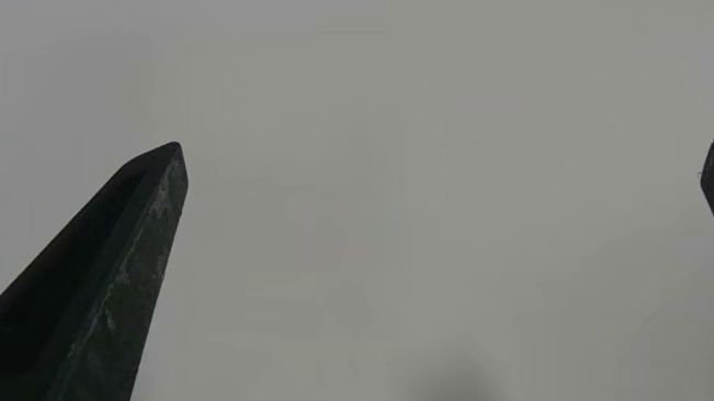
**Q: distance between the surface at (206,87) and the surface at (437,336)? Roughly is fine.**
As the crow flies, the surface at (206,87) to the surface at (437,336) is 18cm.

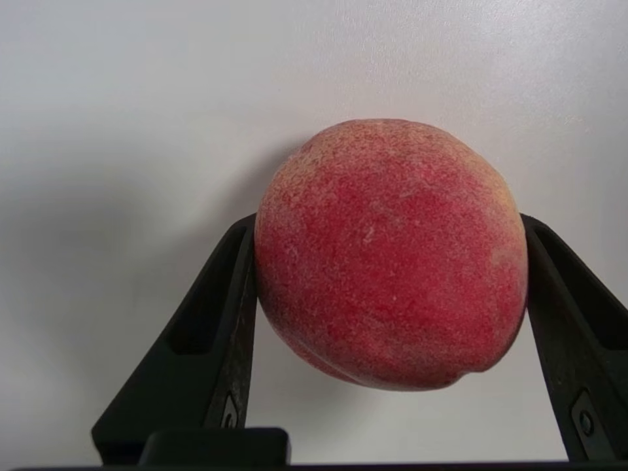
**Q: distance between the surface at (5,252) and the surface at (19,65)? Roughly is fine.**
As the crow flies, the surface at (5,252) to the surface at (19,65) is 7cm.

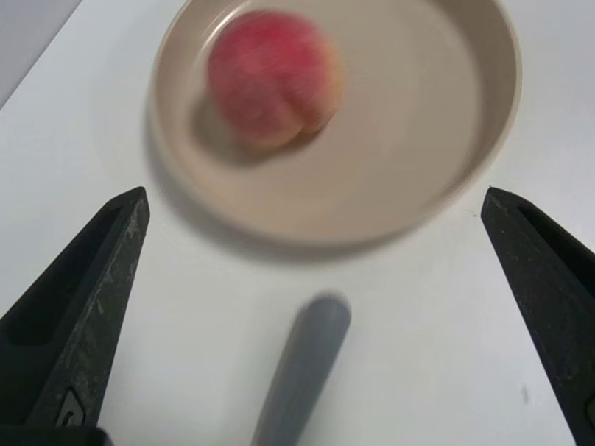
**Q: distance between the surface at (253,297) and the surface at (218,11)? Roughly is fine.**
As the crow flies, the surface at (253,297) to the surface at (218,11) is 21cm.

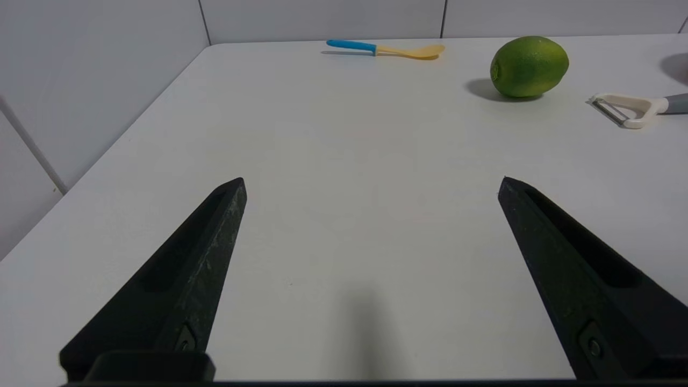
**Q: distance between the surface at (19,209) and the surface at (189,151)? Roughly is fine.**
As the crow flies, the surface at (19,209) to the surface at (189,151) is 13cm.

